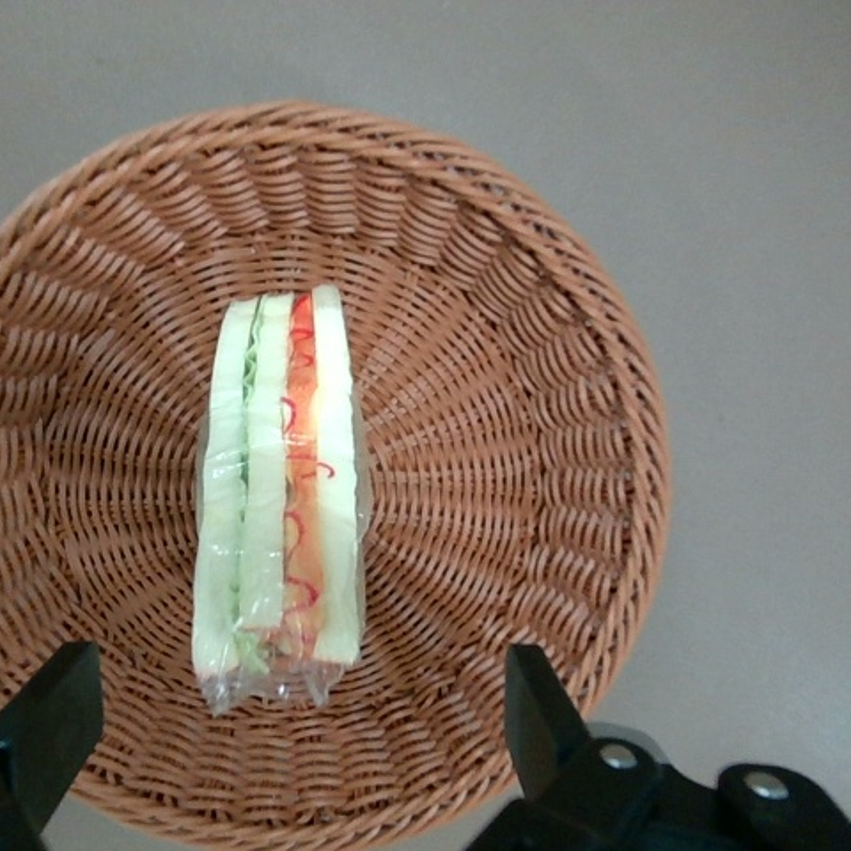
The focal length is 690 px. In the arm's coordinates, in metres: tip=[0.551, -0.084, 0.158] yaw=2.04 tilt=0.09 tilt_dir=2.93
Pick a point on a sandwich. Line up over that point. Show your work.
Sandwich: at (279, 507)
Going straight down, the gripper lands at: (309, 609)
Offset right in the image ≈ -0.009 m
Offset up in the image ≈ 0.027 m
Image right, in the arm's axes = (cos(yaw), sin(yaw)) = (cos(2.04), sin(2.04)) = (-0.452, 0.892)
Image up, in the arm's axes = (-sin(yaw), cos(yaw)) = (-0.892, -0.452)
Move = offset right * image right + offset up * image up = -0.009 * (-0.452, 0.892) + 0.027 * (-0.892, -0.452) = (-0.020, -0.020) m
Goal = tip + move = (0.551, -0.084) + (-0.020, -0.020) = (0.531, -0.104) m
Distance to move = sqrt((-0.020)^2 + (-0.020)^2) = 0.028 m
Already lined up (within 0.02 m)? 0.028 >= 0.02, so no
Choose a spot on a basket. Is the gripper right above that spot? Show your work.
Basket: at (18, 444)
Going straight down, the gripper lands at: (309, 609)
Offset right in the image ≈ -0.122 m
Offset up in the image ≈ 0.038 m
Image right, in the arm's axes = (cos(yaw), sin(yaw)) = (cos(2.04), sin(2.04)) = (-0.452, 0.892)
Image up, in the arm's axes = (-sin(yaw), cos(yaw)) = (-0.892, -0.452)
Move = offset right * image right + offset up * image up = -0.122 * (-0.452, 0.892) + 0.038 * (-0.892, -0.452) = (0.021, -0.126) m
Goal = tip + move = (0.551, -0.084) + (0.021, -0.126) = (0.572, -0.210) m
Distance to move = sqrt(0.021^2 + (-0.126)^2) = 0.128 m
Lined up (within 0.02 m)? 0.128 >= 0.02, so no
